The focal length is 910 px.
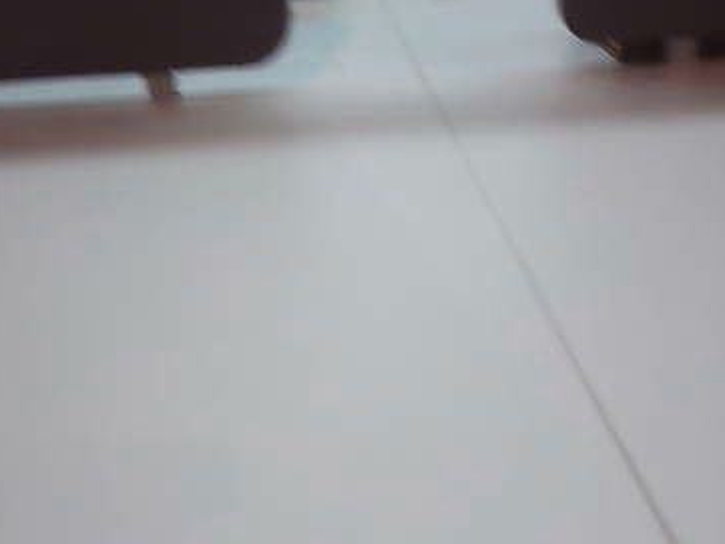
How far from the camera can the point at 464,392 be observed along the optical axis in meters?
0.37

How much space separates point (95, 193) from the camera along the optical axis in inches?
21.95

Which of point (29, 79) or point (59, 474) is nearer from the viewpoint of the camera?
point (59, 474)

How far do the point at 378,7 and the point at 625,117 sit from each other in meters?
0.37

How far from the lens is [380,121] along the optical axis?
65.1 centimetres

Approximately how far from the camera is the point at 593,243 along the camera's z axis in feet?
1.57

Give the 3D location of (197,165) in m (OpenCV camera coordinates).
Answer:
(-0.105, -0.068, 0.591)

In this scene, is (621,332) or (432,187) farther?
(432,187)

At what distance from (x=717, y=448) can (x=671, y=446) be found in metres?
0.02

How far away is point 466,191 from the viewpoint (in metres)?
0.54

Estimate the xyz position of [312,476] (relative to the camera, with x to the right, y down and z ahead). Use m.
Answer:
(-0.018, 0.075, 0.328)

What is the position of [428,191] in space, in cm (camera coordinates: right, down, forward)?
(3.9, -4.7, 54.5)

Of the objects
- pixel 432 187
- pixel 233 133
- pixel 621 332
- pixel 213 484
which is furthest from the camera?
pixel 233 133

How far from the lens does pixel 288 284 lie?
17.84 inches

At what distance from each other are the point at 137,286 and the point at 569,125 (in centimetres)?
32.5

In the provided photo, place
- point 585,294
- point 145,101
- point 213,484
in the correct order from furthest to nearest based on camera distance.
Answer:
point 145,101 > point 585,294 > point 213,484

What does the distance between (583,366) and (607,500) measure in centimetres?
8.2

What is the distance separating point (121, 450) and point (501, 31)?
2.021 feet

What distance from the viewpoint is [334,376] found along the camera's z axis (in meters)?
0.38

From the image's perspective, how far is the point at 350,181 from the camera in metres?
0.56

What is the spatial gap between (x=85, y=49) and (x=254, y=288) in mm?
313

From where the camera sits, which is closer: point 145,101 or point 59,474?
point 59,474

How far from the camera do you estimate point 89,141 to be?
0.63m
